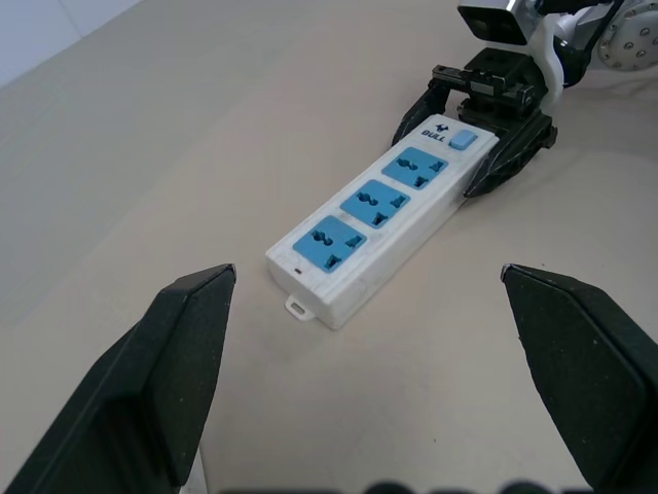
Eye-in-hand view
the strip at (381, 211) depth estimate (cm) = 25.6
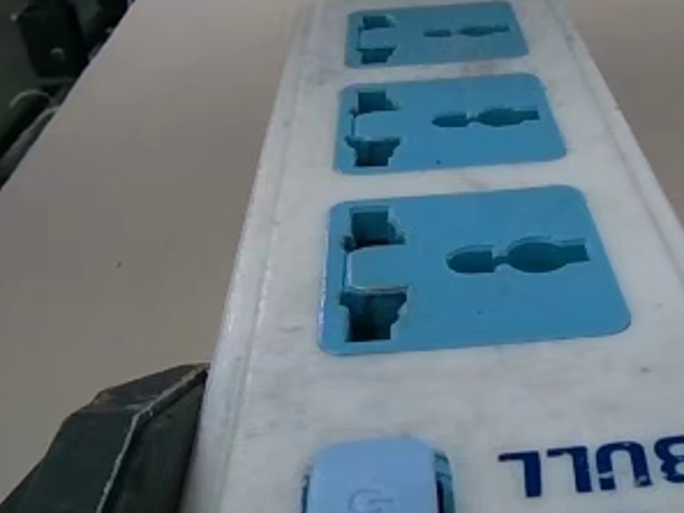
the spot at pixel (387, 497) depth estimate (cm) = 6.8
